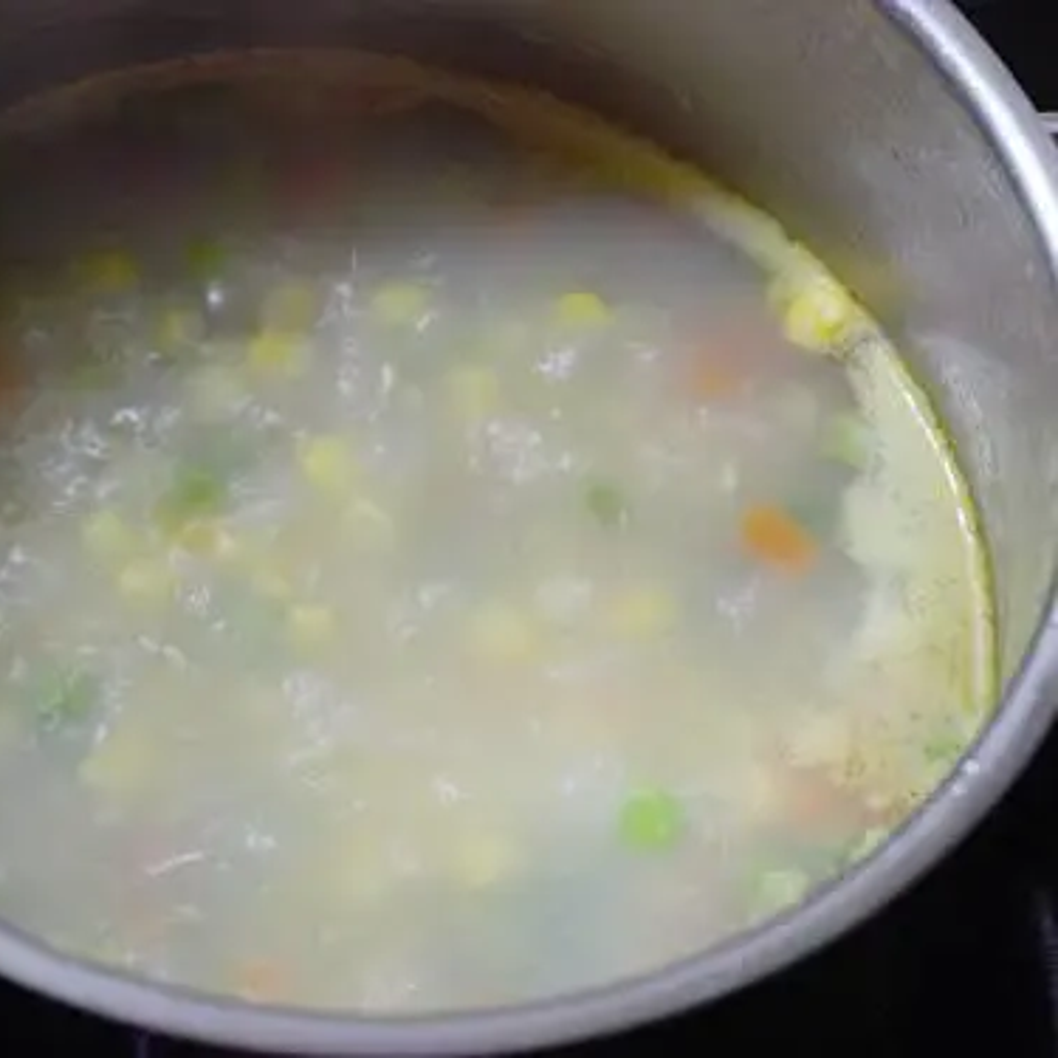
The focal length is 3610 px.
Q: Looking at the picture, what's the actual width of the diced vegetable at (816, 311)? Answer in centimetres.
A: My estimate is 1.1 cm.
